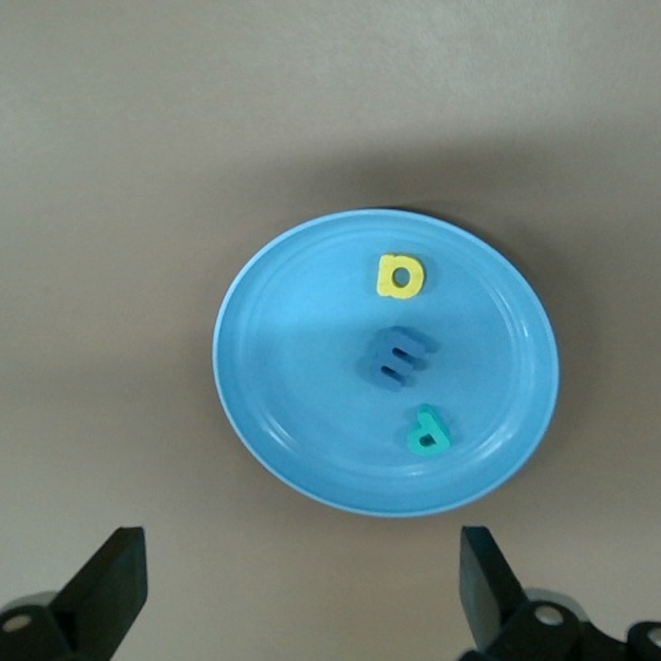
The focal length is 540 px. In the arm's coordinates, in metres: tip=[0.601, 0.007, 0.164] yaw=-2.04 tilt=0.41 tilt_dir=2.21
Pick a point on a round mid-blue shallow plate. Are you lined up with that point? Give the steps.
Round mid-blue shallow plate: pixel (305, 317)
Spot straight below the gripper: (373, 319)
Offset right in the picture: about -0.041 m
Offset up in the picture: about -0.001 m
Picture right, in the arm's axes = (cos(yaw), sin(yaw)) = (cos(-2.04), sin(-2.04)) = (-0.452, -0.892)
Picture up, in the arm's axes = (-sin(yaw), cos(yaw)) = (0.892, -0.452)
Move = offset right * picture right + offset up * picture up = -0.041 * (-0.452, -0.892) + (-0.001) * (0.892, -0.452) = (0.018, 0.037) m
Goal = tip + move = (0.601, 0.007) + (0.018, 0.037) = (0.619, 0.044) m
Distance to move = sqrt(0.018^2 + 0.037^2) = 0.041 m
Lined up (within 0.02 m)? 0.041 >= 0.02, so no
